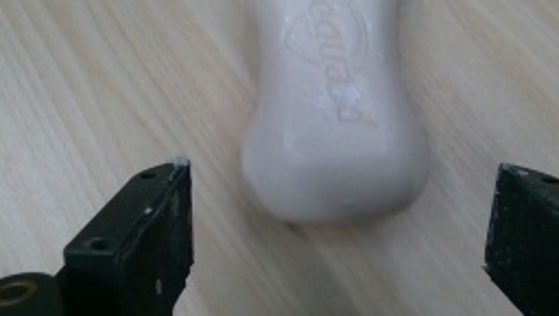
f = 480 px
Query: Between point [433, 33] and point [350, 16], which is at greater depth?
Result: Point [433, 33].
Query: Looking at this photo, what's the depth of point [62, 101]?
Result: 6.2 inches.
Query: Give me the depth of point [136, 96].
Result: 6.2 inches.
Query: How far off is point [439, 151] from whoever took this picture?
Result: 5.8 inches.
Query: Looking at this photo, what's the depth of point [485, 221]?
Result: 5.6 inches.
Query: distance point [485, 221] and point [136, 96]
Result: 4.6 inches.
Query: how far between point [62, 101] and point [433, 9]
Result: 5.1 inches.
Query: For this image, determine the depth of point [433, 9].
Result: 6.4 inches.
